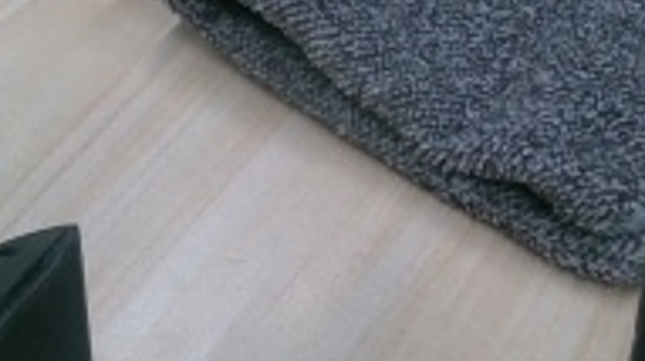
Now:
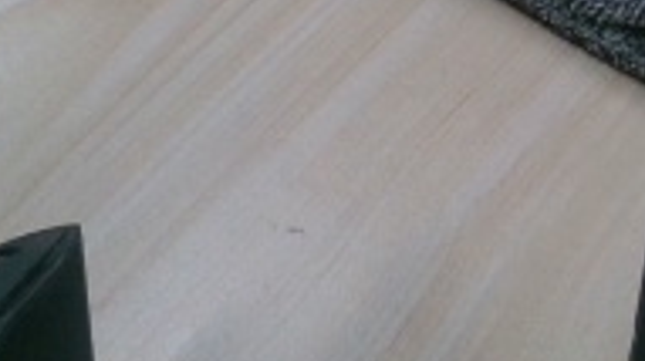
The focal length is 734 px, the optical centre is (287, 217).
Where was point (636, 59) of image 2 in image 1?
[488, 208]
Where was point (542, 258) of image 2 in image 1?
out of view
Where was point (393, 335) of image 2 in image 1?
out of view
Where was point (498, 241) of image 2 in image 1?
out of view
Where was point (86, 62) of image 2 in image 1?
out of view
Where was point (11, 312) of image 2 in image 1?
on the gripper
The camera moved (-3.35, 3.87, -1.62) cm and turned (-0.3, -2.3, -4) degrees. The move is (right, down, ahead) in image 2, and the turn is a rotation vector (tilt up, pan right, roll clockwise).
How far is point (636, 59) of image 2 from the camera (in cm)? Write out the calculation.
In image 1: (488, 208)
Lens distortion: small
Corrected for the turn = (488, 208) rotated by (0.3, 2.3, 4) degrees = (520, 219)
Disparity in y = 219 - 59 = 160 px
Pixels from centre = 219 - 217 = 2 px
Depth = (focal length * move down - pixels from centre * move ahead) / disparity = (734 * 3.87 - 2 * (-1.62)) / 160 = (2840.58 - (-3.24)) / 160 = 2843.82 / 160 = 17.8 cm
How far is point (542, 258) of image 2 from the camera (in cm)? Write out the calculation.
In image 1: out of view, so can't triangulate
Depth by eye: about 15.1 cm
